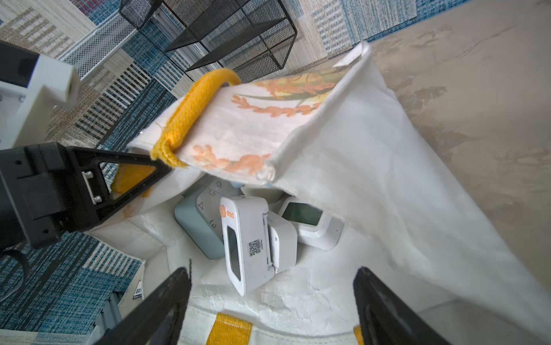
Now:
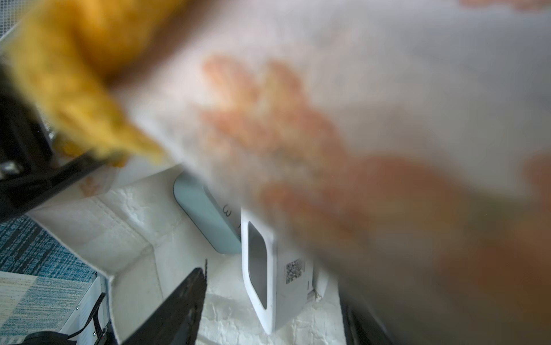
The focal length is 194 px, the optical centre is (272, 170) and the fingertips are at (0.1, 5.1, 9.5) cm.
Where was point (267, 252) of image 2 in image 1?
[236, 237]
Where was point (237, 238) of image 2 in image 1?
[221, 241]
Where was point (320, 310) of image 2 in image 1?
[280, 281]
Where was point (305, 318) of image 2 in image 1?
[270, 288]
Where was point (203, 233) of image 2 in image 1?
[196, 243]
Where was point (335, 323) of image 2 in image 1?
[289, 286]
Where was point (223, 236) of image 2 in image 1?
[211, 241]
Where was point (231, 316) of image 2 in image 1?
[219, 293]
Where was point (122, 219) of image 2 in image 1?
[145, 232]
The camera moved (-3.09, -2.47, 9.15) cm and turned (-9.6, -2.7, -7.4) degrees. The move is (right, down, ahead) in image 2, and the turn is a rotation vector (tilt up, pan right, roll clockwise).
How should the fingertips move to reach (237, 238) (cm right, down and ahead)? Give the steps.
In image 1: (221, 241)
Lens distortion: small
Corrected for the turn = (221, 241) rotated by (9.6, 2.7, 7.4) degrees = (226, 199)
Disparity in y = 199 − 238 = -39 px
Pixels from centre = 199 − 170 = 29 px
Depth = (focal length × move down − pixels from centre × move ahead) ÷ disparity = (194 × (-2.47) − 29 × 9.15) ÷ (-39) = (-479.18 − 265.35) ÷ (-39) = -744.53 ÷ (-39) = 19.1 cm
Right of the camera ≈ -3.4 cm
Down from the camera ≈ 6.2 cm
Offset = (right, down, depth) − fingertips = (-3.4, 6.2, 19.1) − (0.1, 5.1, 9.5) = (-3.5, 1.1, 9.6) cm
Would closing now pinch that exact spot? no
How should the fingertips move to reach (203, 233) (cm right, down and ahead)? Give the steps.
In image 1: (196, 243)
Lens distortion: small, but non-square pixels can throw off triangulation
Depth ≈ 19.3 cm
Right of the camera ≈ -6.9 cm
Down from the camera ≈ 5.9 cm
Offset = (right, down, depth) − fingertips = (-6.9, 5.9, 19.3) − (0.1, 5.1, 9.5) = (-7.0, 0.8, 9.8) cm
Would closing now pinch that exact spot? no
